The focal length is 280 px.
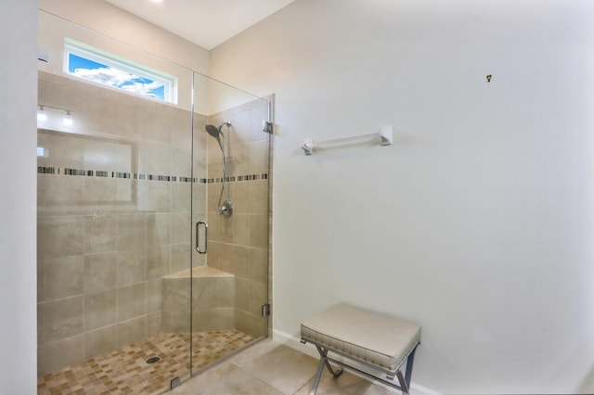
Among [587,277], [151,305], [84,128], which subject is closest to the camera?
[587,277]

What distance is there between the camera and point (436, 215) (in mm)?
1454

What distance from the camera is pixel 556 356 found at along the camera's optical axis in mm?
1139

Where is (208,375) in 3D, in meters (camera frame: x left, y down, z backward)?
(0.56, 1.12, -1.74)

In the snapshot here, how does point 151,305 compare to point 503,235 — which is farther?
point 151,305

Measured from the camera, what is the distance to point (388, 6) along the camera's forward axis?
162 centimetres

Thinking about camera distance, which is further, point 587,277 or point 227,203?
point 227,203

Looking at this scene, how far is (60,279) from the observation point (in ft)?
6.03

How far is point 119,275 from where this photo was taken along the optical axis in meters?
2.13

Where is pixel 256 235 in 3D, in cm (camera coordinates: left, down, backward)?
(33, 31, -226)

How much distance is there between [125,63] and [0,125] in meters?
1.53

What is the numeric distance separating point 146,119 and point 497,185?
246 cm

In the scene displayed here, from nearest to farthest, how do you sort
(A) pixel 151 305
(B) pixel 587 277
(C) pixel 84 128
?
(B) pixel 587 277
(C) pixel 84 128
(A) pixel 151 305

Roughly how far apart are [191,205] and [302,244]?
103cm

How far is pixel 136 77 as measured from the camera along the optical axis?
2283 millimetres

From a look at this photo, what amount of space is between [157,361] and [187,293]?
0.49 m

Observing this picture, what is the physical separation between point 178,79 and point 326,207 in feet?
6.04

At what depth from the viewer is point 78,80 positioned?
191cm

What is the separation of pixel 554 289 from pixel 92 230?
270 cm

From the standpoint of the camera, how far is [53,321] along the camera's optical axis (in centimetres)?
179

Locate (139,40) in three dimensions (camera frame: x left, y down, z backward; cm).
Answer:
(134, -134, -235)

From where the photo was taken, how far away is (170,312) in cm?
229

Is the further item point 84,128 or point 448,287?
point 84,128
